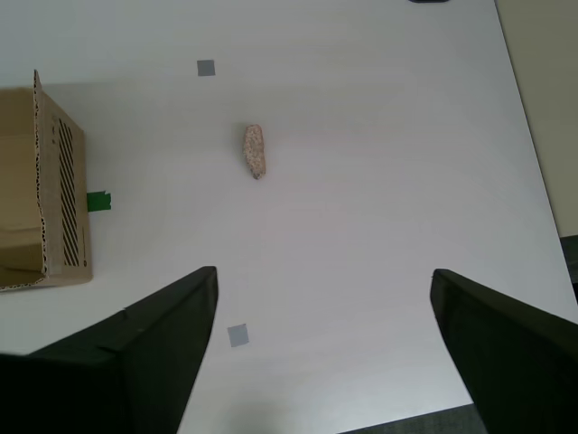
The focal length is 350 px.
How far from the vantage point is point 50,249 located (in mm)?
336

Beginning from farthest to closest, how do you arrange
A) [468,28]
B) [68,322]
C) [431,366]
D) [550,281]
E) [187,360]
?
[468,28]
[550,281]
[431,366]
[68,322]
[187,360]

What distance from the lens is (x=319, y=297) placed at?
46.8cm

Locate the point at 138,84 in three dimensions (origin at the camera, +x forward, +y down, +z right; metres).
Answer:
(0.486, -0.187, -0.217)

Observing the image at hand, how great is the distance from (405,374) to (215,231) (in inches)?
12.42

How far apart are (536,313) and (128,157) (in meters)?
0.487

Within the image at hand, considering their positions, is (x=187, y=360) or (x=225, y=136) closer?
(x=187, y=360)

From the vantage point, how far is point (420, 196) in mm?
516

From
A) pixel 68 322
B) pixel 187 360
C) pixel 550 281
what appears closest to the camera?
pixel 187 360

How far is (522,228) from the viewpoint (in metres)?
0.530

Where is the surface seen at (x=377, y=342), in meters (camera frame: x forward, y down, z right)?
(0.468, 0.164, 0.109)

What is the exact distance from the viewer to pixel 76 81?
18.68 inches

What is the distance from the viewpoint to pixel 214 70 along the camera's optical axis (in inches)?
19.90

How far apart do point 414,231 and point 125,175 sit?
40.4cm

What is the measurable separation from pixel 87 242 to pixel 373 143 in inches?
16.02

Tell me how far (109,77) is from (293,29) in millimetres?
277

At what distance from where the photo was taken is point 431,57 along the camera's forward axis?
1.850 feet

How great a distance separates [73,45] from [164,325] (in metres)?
0.561

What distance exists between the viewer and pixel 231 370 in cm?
43.7

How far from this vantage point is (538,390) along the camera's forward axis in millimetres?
67

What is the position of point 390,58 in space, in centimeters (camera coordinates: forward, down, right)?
(55.2, -25.3, 15.1)

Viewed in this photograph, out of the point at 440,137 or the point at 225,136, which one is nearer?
the point at 225,136

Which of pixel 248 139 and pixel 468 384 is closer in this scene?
pixel 468 384
